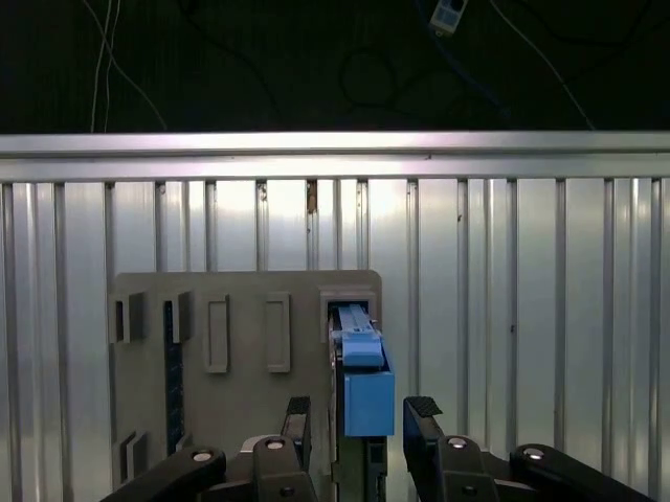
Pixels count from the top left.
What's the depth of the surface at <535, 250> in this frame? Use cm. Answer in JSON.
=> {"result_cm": 33.3}
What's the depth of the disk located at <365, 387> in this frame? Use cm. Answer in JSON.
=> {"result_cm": 17.0}
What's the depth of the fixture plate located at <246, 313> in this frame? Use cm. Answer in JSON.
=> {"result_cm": 32.1}
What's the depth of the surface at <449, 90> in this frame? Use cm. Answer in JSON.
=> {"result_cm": 112.8}
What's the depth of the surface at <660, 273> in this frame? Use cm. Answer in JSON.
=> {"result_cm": 33.4}
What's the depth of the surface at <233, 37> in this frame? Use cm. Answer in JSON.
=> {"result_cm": 111.6}
